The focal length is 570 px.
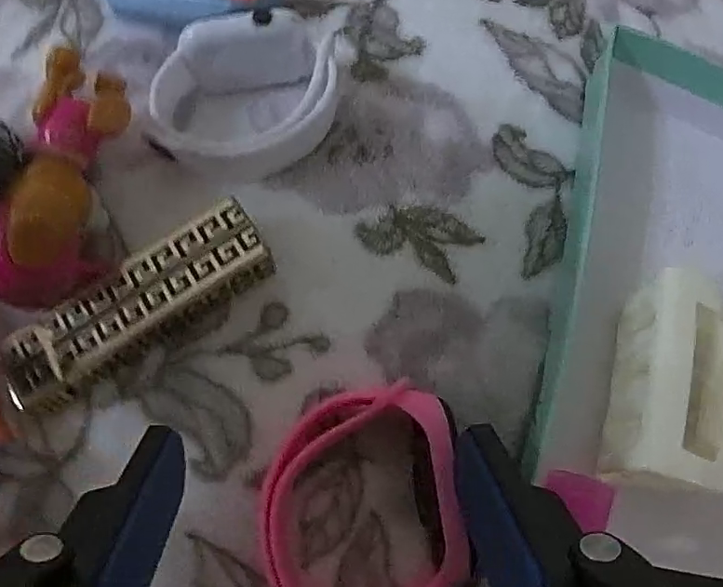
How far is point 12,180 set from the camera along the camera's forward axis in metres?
0.124

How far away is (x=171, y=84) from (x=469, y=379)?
0.125 meters

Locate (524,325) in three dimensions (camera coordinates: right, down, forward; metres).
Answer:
(0.046, 0.009, 0.156)

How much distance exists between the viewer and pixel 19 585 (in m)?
0.061

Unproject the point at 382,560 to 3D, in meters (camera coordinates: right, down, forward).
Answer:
(0.006, 0.067, 0.133)

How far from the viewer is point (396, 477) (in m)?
0.141

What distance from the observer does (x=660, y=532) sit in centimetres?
13.2

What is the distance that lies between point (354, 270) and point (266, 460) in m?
0.057

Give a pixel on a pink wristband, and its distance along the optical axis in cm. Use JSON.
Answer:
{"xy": [369, 515], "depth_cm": 13.7}

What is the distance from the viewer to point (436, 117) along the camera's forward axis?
17.9 cm

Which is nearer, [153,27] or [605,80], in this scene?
[605,80]

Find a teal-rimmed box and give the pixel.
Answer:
[574, 227]

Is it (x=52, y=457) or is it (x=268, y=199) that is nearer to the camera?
(x=52, y=457)

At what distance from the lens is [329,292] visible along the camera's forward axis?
6.20 inches

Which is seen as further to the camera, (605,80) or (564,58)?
(564,58)

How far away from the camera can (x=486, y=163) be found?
0.174 metres

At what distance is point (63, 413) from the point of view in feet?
0.466

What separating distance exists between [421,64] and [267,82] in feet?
0.177

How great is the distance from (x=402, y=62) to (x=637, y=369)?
4.98 inches
